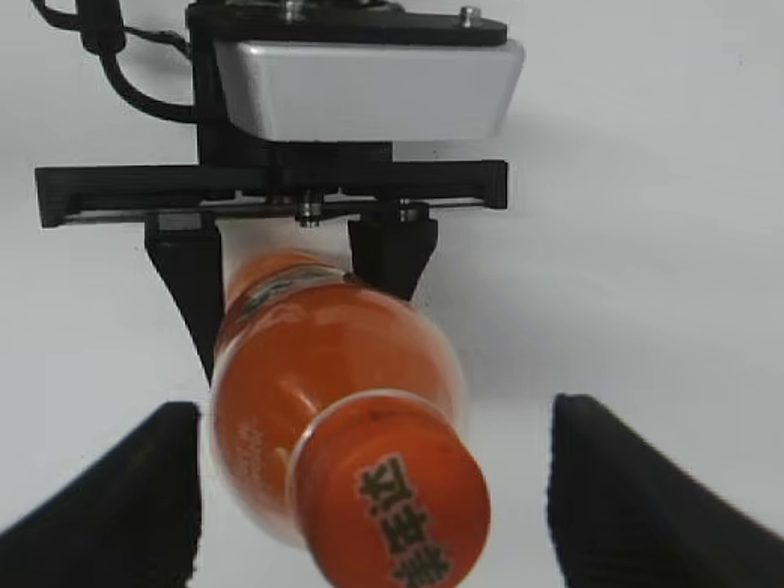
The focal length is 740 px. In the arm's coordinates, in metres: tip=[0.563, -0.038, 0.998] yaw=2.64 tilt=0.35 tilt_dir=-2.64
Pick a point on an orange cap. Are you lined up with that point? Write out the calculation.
Orange cap: pixel (393, 516)
Spot straight below the gripper: (381, 457)
Gap right in the picture ≈ -0.001 m
Gap up in the picture ≈ -0.004 m
Picture right, in the arm's axes = (cos(yaw), sin(yaw)) = (cos(2.64), sin(2.64)) = (-0.877, 0.481)
Picture up, in the arm's axes = (-sin(yaw), cos(yaw)) = (-0.481, -0.877)
Move = gap right · picture right + gap up · picture up = -0.001 · (-0.877, 0.481) + (-0.004) · (-0.481, -0.877) = (0.003, 0.003) m
New position = tip + move = (0.563, -0.038) + (0.003, 0.003) = (0.566, -0.035) m
Distance to move = √(0.003² + 0.003²) = 0.004 m
Lined up (within 0.02 m)? 0.004 < 0.02, so yes
